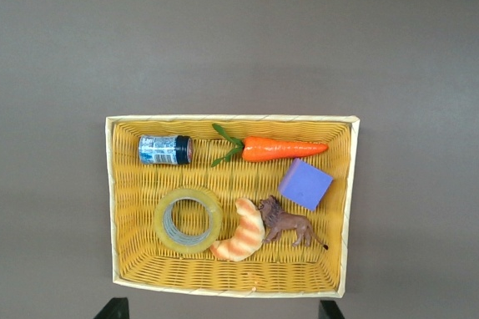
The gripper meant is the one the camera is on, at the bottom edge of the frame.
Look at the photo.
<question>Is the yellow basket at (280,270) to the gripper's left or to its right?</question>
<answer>Right.</answer>
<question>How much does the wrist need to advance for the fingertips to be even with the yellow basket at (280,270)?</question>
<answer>39.1 cm.</answer>
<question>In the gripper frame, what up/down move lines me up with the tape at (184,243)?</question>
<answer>Down: 7.1 cm.</answer>
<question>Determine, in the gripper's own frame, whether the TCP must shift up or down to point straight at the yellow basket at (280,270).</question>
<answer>Down.</answer>
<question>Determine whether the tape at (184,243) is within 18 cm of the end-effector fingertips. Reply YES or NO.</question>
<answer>NO.</answer>
